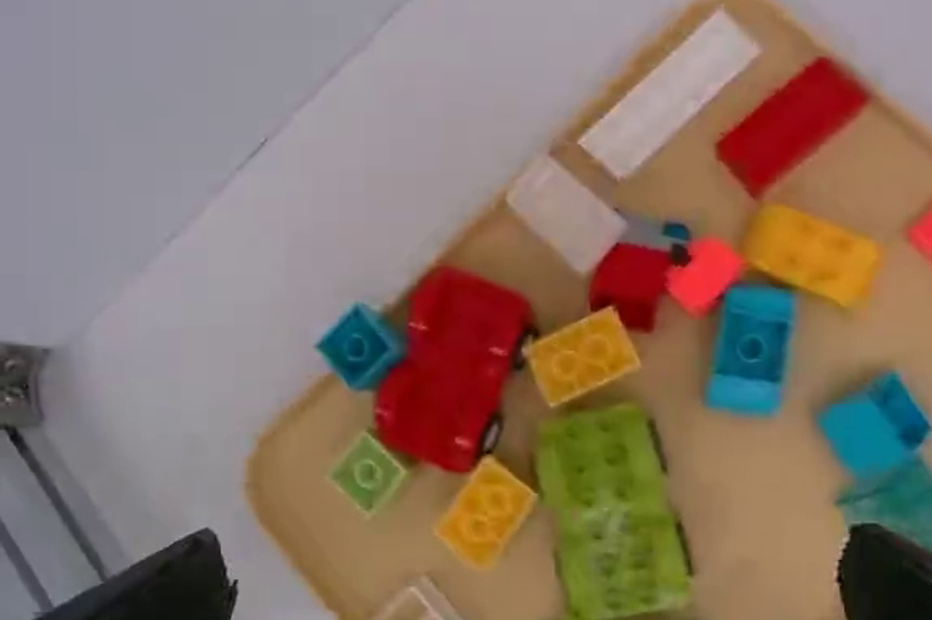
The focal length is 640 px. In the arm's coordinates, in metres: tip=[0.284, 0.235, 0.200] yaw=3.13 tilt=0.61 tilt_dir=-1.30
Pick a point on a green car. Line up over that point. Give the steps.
Green car: at (609, 508)
Spot straight below the gripper: (621, 461)
Offset right in the picture: about -0.006 m
Offset up in the picture: about -0.022 m
Picture right, in the arm's axes = (cos(yaw), sin(yaw)) = (cos(3.13), sin(3.13)) = (-1.000, 0.012)
Picture up, in the arm's axes = (-sin(yaw), cos(yaw)) = (-0.012, -1.000)
Move = offset right * picture right + offset up * picture up = -0.006 * (-1.000, 0.012) + (-0.022) * (-0.012, -1.000) = (0.006, 0.022) m
Target = tip + move = (0.284, 0.235) + (0.006, 0.022) = (0.290, 0.257) m
Distance to move = sqrt(0.006^2 + 0.022^2) = 0.023 m
Lined up already (within 0.02 m)? 0.023 >= 0.02, so no
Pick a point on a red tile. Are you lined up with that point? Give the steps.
Red tile: at (794, 125)
Spot straight below the gripper: (621, 461)
Offset right in the picture: about 0.086 m
Offset up in the picture: about 0.156 m
Picture right, in the arm's axes = (cos(yaw), sin(yaw)) = (cos(3.13), sin(3.13)) = (-1.000, 0.012)
Picture up, in the arm's axes = (-sin(yaw), cos(yaw)) = (-0.012, -1.000)
Move = offset right * picture right + offset up * picture up = 0.086 * (-1.000, 0.012) + 0.156 * (-0.012, -1.000) = (-0.088, -0.155) m
Target = tip + move = (0.284, 0.235) + (-0.088, -0.155) = (0.196, 0.080) m
Distance to move = sqrt((-0.088)^2 + (-0.155)^2) = 0.178 m
Lined up (within 0.02 m)? 0.178 >= 0.02, so no
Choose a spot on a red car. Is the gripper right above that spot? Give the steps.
Red car: at (453, 365)
Spot straight below the gripper: (621, 461)
Offset right in the picture: about -0.081 m
Offset up in the picture: about 0.047 m
Picture right, in the arm's axes = (cos(yaw), sin(yaw)) = (cos(3.13), sin(3.13)) = (-1.000, 0.012)
Picture up, in the arm's axes = (-sin(yaw), cos(yaw)) = (-0.012, -1.000)
Move = offset right * picture right + offset up * picture up = -0.081 * (-1.000, 0.012) + 0.047 * (-0.012, -1.000) = (0.080, -0.048) m
Target = tip + move = (0.284, 0.235) + (0.080, -0.048) = (0.364, 0.187) m
Distance to move = sqrt(0.080^2 + (-0.048)^2) = 0.093 m
Lined up (within 0.02 m)? 0.093 >= 0.02, so no
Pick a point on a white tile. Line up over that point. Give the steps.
White tile: at (669, 94)
Spot straight below the gripper: (621, 461)
Offset right in the picture: about 0.030 m
Offset up in the picture: about 0.183 m
Picture right, in the arm's axes = (cos(yaw), sin(yaw)) = (cos(3.13), sin(3.13)) = (-1.000, 0.012)
Picture up, in the arm's axes = (-sin(yaw), cos(yaw)) = (-0.012, -1.000)
Move = offset right * picture right + offset up * picture up = 0.030 * (-1.000, 0.012) + 0.183 * (-0.012, -1.000) = (-0.032, -0.183) m
Target = tip + move = (0.284, 0.235) + (-0.032, -0.183) = (0.252, 0.052) m
Distance to move = sqrt((-0.032)^2 + (-0.183)^2) = 0.186 m
Lined up already (within 0.02 m)? 0.186 >= 0.02, so no
